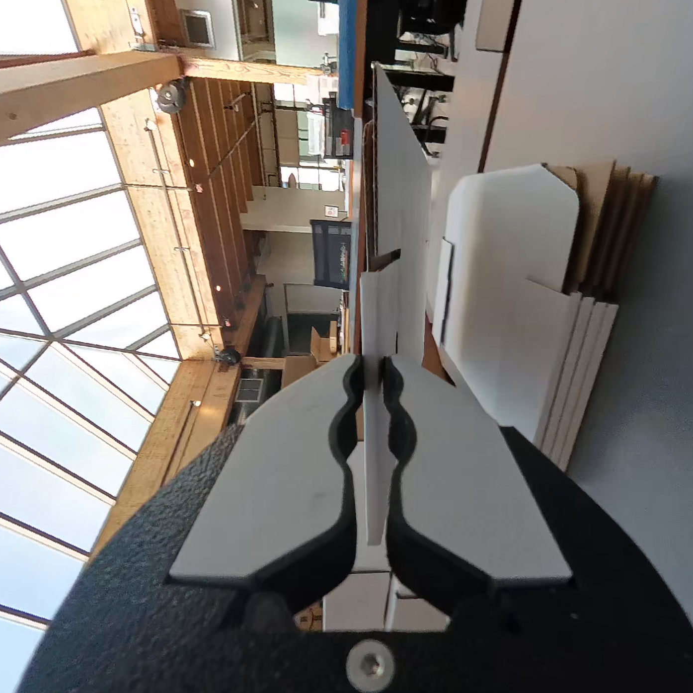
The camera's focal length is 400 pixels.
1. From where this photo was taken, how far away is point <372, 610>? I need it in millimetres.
From where the picture was taken, point <372, 610> is about 318 mm away.
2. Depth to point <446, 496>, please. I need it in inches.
Point <446, 496> sits 2.8 in from the camera.
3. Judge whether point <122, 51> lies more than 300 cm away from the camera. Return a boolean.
True
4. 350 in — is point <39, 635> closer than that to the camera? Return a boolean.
True
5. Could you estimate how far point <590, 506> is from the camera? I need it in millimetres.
Relative to the camera, point <590, 506> sits at a depth of 68 mm.
